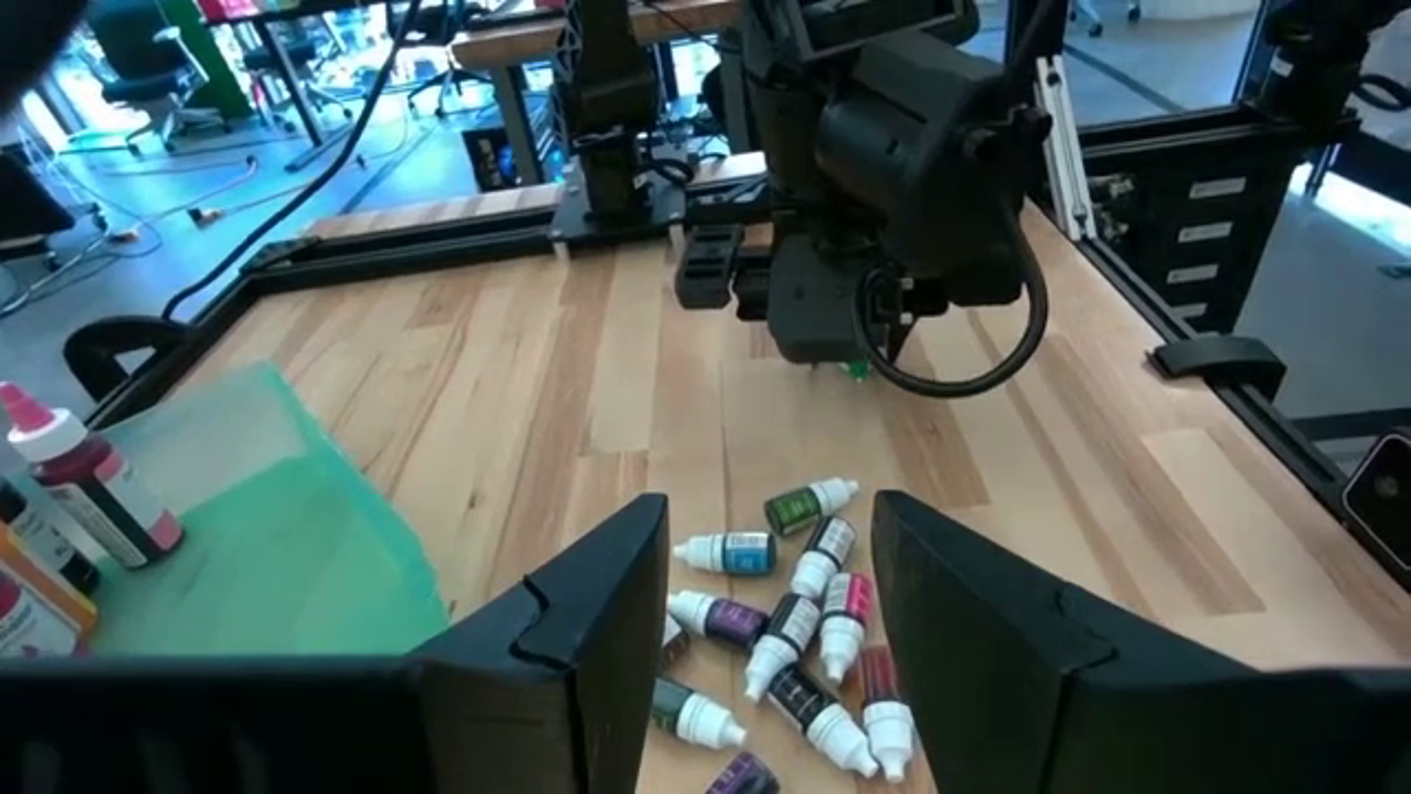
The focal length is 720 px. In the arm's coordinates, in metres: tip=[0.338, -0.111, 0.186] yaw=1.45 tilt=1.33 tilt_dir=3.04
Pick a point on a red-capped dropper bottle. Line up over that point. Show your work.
Red-capped dropper bottle: at (80, 470)
Where the gripper would land: below the picture
Gap right in the picture ≈ -0.351 m
Gap up in the picture ≈ 0.204 m
Picture right, in the arm's axes = (cos(yaw), sin(yaw)) = (cos(1.45), sin(1.45)) = (0.121, 0.993)
Picture up, in the arm's axes = (-sin(yaw), cos(yaw)) = (-0.993, 0.121)
Move = gap right · picture right + gap up · picture up = -0.351 · (0.121, 0.993) + 0.204 · (-0.993, 0.121) = (-0.245, -0.324) m
Target = tip + move = (0.338, -0.111) + (-0.245, -0.324) = (0.093, -0.435) m
Distance to move = √((-0.245)² + (-0.324)²) = 0.406 m
Already lined up (within 0.02 m)? 0.406 ≥ 0.02, so no
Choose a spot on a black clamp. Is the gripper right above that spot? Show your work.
Black clamp: at (1231, 360)
Where the gripper would land: below the picture
Gap right in the picture ≈ 0.268 m
Gap up in the picture ≈ 0.264 m
Picture right, in the arm's axes = (cos(yaw), sin(yaw)) = (cos(1.45), sin(1.45)) = (0.121, 0.993)
Picture up, in the arm's axes = (-sin(yaw), cos(yaw)) = (-0.993, 0.121)
Move = gap right · picture right + gap up · picture up = 0.268 · (0.121, 0.993) + 0.264 · (-0.993, 0.121) = (-0.230, 0.298) m
Target = tip + move = (0.338, -0.111) + (-0.230, 0.298) = (0.108, 0.187) m
Distance to move = √((-0.230)² + 0.298²) = 0.376 m
Lined up (within 0.02 m)? 0.376 ≥ 0.02, so no
